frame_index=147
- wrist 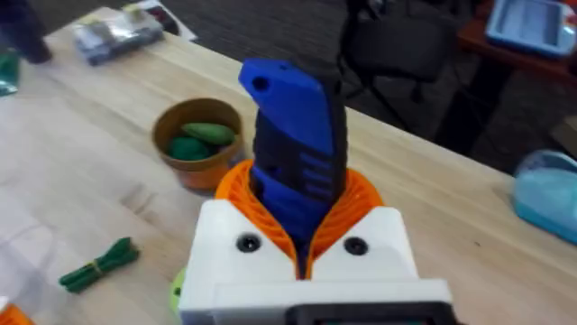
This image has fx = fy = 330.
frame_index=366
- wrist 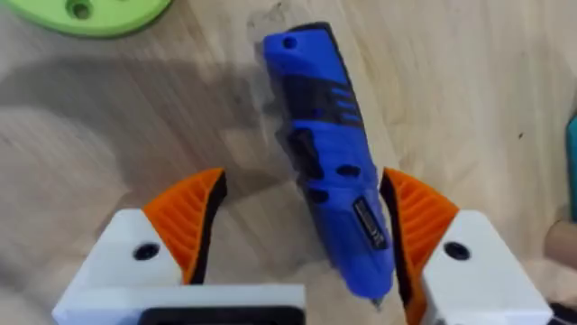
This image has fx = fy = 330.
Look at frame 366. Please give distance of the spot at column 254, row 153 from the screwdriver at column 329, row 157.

roughly 4.7 centimetres

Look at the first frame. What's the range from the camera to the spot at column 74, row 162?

roughly 58.8 centimetres

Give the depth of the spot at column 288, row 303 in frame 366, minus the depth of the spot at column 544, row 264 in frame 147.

-35.6 centimetres

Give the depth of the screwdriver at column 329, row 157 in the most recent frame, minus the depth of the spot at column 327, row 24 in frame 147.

-203.4 centimetres

